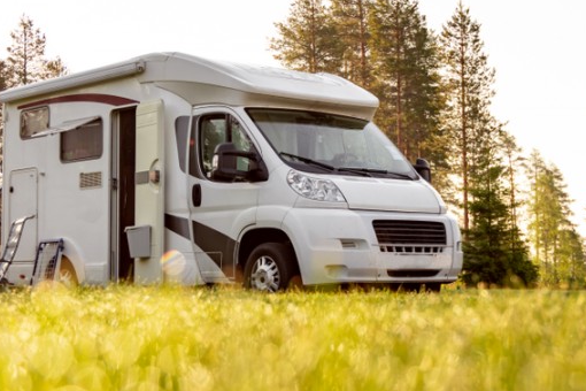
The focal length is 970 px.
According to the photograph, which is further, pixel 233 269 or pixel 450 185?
pixel 450 185

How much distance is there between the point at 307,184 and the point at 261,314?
5.92 m

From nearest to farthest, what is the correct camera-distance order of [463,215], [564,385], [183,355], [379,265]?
[564,385] → [183,355] → [379,265] → [463,215]

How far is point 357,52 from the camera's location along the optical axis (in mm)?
49006

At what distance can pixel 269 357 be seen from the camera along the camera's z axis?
2.38 metres

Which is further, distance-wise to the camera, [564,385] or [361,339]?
[361,339]

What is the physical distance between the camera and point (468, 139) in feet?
162

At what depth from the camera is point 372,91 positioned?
4631cm

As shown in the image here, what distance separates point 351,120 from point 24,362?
9868mm

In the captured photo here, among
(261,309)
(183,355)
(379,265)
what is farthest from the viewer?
(379,265)

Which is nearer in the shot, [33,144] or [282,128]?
[282,128]

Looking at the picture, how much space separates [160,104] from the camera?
11.7m

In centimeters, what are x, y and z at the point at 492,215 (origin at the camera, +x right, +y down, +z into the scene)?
(730, 74, 3511)

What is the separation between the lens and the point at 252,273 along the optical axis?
413 inches

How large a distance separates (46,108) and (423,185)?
222 inches

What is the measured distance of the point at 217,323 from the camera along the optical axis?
12.5 ft

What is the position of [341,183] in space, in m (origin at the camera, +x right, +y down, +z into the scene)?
(0.52, -0.13, 10.28)

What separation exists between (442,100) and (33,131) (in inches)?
1444

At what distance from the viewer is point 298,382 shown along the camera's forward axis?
1.96 m

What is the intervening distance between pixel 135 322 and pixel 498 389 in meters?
2.22

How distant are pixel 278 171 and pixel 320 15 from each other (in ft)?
129

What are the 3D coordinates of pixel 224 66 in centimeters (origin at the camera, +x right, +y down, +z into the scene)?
(-80, -152, 1139)

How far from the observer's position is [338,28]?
1920 inches
